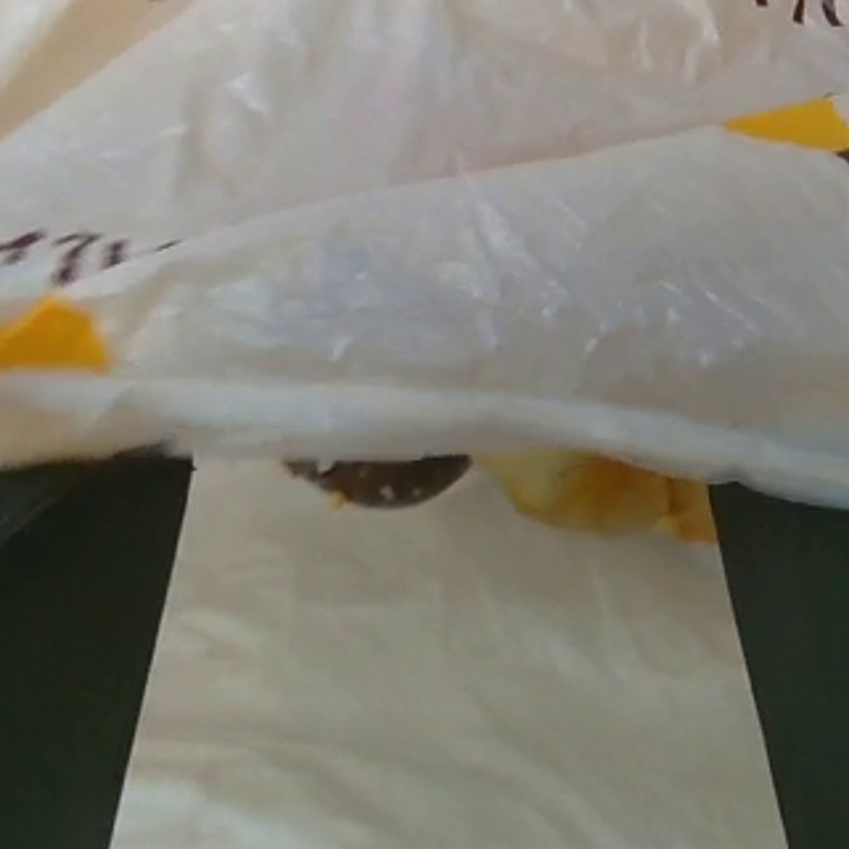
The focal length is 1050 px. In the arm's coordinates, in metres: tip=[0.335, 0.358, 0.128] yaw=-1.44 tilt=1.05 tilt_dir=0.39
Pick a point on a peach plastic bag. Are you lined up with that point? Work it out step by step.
Peach plastic bag: at (321, 40)
Going straight down, the gripper lands at: (442, 400)
Offset right in the picture ~ -0.003 m
Offset up in the picture ~ 0.045 m
Picture right, in the arm's axes = (cos(yaw), sin(yaw)) = (cos(-1.44), sin(-1.44)) = (0.130, -0.991)
Picture up, in the arm's axes = (-sin(yaw), cos(yaw)) = (0.991, 0.130)
Move = offset right * picture right + offset up * picture up = -0.003 * (0.130, -0.991) + 0.045 * (0.991, 0.130) = (0.044, 0.009) m
Target = tip + move = (0.335, 0.358) + (0.044, 0.009) = (0.379, 0.367) m
Length of the move = sqrt(0.044**2 + 0.009**2) = 0.045 m
Lined up (within 0.02 m)? 0.045 >= 0.02, so no
